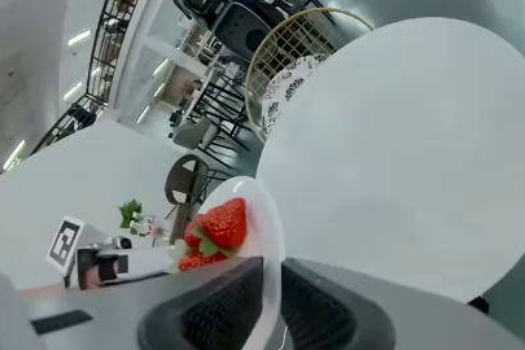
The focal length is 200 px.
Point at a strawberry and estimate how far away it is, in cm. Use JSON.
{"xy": [222, 223], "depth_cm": 15.0}
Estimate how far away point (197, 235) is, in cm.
16.0
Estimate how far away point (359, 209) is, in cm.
23.0
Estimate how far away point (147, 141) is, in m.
3.324
